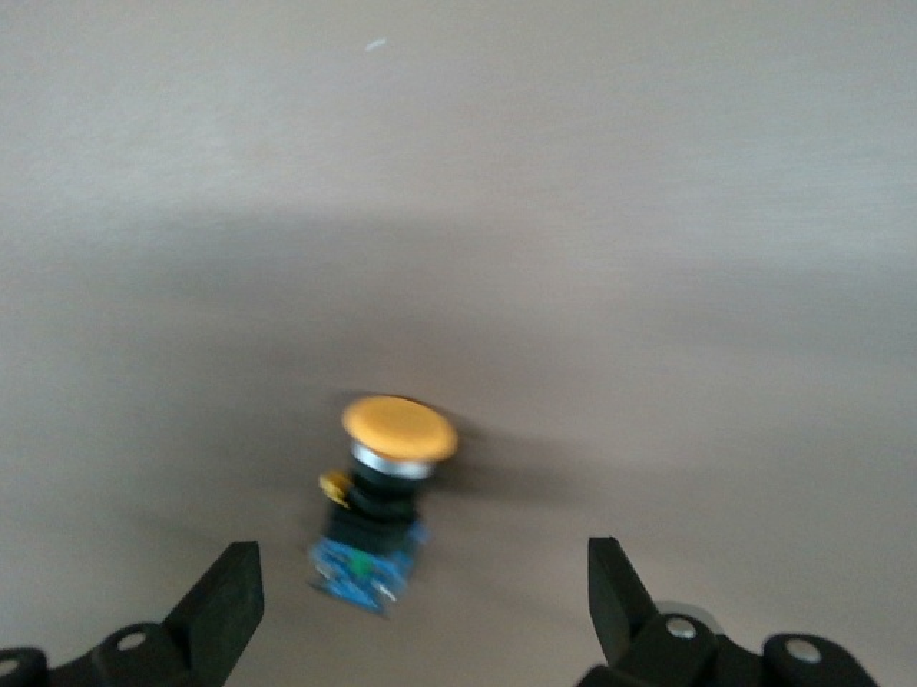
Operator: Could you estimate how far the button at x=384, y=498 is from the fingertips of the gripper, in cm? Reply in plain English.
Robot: The separation between the fingertips and the button at x=384, y=498 measures 4.7 cm.
